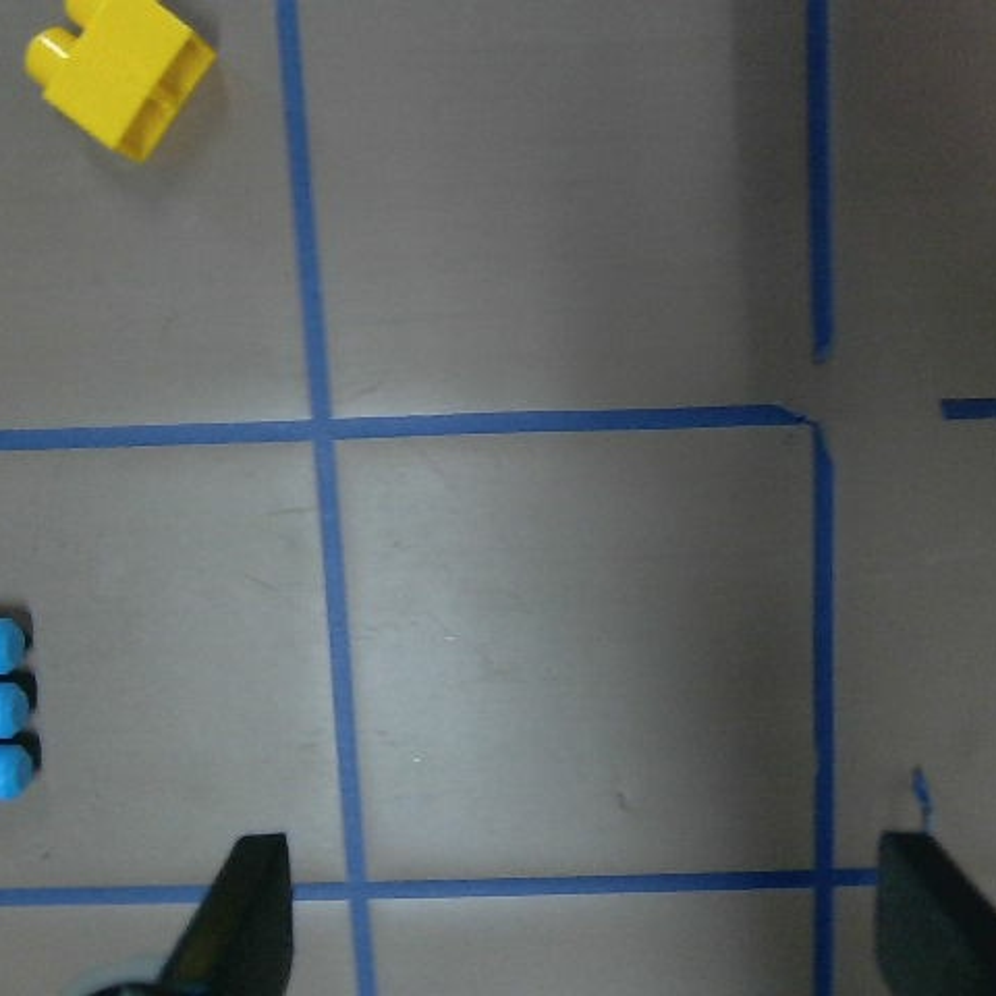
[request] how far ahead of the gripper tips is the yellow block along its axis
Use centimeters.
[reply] 27.6
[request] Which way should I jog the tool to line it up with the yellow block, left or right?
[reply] left
